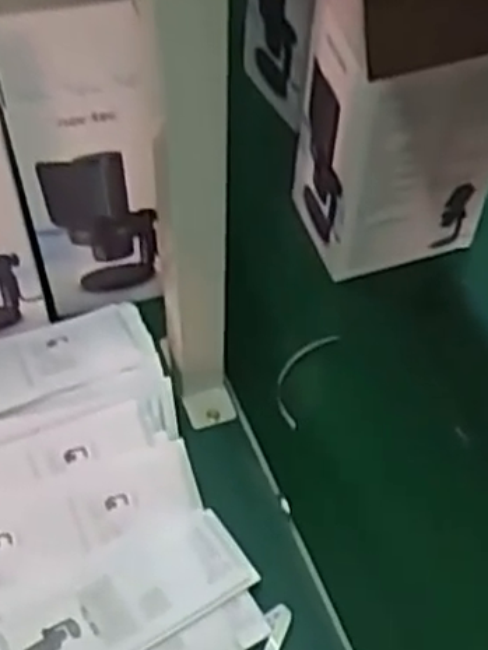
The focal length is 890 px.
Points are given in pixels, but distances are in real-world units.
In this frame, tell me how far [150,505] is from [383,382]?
252 mm

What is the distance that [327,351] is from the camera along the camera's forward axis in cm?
83.0

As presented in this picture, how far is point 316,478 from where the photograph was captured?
0.764m

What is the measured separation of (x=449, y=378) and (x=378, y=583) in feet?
0.678

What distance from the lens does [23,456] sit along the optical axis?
0.690 metres

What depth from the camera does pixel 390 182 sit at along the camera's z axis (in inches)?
31.38

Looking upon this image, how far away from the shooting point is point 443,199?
0.816 meters

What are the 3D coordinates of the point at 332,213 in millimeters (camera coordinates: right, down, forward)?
(82, -101, 842)

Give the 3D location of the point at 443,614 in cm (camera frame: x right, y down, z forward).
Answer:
(16.6, 23.9, 70.6)

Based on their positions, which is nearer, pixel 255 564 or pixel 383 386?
pixel 255 564

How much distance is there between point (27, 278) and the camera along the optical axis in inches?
29.80

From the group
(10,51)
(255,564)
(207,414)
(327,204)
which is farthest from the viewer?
(327,204)

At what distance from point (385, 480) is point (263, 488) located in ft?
0.358

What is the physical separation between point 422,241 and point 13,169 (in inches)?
15.38

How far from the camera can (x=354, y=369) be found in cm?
82.2

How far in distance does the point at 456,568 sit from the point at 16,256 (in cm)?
43.9

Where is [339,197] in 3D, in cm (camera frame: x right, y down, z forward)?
(8.5, -11.1, 81.5)

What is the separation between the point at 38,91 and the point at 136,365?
8.60 inches

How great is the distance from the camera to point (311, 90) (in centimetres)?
81.2

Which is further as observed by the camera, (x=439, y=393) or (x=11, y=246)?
(x=439, y=393)

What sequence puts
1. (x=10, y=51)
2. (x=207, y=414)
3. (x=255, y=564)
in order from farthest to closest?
(x=207, y=414)
(x=255, y=564)
(x=10, y=51)

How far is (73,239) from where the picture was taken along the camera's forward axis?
2.467 feet

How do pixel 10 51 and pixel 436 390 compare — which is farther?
pixel 436 390
